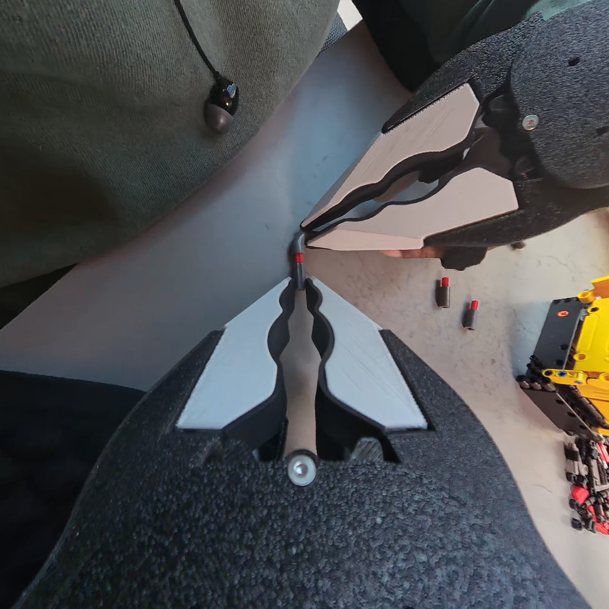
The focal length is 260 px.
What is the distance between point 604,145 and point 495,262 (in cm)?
14.4

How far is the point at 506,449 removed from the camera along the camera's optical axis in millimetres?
197

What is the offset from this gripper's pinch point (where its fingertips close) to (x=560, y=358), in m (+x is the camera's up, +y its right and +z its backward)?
(-0.058, 0.206, -0.053)

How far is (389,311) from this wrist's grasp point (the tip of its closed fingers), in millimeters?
69

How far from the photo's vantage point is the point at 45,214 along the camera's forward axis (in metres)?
0.100

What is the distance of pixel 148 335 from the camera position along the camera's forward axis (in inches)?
4.92

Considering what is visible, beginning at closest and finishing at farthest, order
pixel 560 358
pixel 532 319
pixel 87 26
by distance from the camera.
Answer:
1. pixel 87 26
2. pixel 560 358
3. pixel 532 319

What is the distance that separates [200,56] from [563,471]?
371mm

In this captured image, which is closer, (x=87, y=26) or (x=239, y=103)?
(x=87, y=26)

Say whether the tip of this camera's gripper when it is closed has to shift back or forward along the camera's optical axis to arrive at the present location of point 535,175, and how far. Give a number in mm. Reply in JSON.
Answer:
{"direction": "back", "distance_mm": 37}

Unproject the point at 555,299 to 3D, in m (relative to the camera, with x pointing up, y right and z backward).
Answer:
(0.005, 0.244, -0.248)

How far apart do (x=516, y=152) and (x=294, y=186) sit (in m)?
0.117

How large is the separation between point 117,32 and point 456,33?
9.21 inches

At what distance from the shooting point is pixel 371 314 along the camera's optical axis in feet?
0.572

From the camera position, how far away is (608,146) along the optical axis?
3.94 inches

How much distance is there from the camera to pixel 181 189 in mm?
127

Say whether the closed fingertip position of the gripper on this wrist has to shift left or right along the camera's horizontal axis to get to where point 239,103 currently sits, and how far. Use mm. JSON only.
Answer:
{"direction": "left", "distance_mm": 33}

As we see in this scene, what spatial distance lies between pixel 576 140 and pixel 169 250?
18.8 centimetres

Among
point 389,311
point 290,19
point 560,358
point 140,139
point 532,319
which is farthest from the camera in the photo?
point 532,319

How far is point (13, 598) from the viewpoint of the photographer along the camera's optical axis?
0.080 metres

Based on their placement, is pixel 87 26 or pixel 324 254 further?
pixel 324 254

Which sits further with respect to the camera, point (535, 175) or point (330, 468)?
point (535, 175)

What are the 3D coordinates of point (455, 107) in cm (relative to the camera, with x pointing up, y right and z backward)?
(9.3, 7.1, -12.0)

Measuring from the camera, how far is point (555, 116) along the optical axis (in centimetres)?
10.5

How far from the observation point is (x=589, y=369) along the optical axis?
18.0cm

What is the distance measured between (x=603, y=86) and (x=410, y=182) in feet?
0.273

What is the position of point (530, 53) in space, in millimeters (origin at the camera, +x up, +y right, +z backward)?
(105, 94, -107)
